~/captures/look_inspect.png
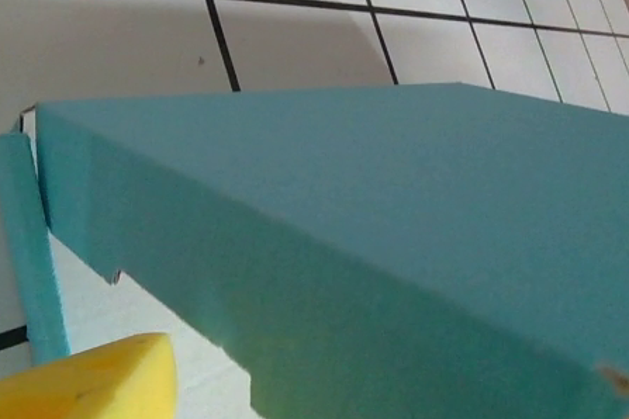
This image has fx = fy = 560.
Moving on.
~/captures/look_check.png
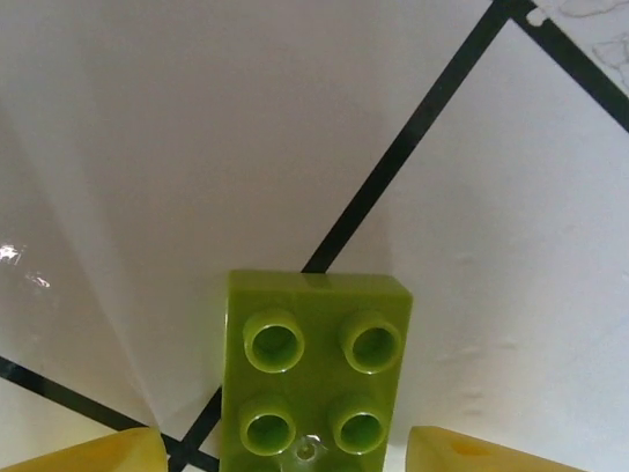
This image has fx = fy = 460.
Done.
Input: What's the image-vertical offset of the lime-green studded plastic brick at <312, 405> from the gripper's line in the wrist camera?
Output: up by 1.7 centimeters
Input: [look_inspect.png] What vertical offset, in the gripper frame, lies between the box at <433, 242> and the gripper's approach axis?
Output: up by 2.5 centimeters
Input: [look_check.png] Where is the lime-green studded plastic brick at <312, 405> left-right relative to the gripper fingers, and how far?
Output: right by 0.5 centimeters
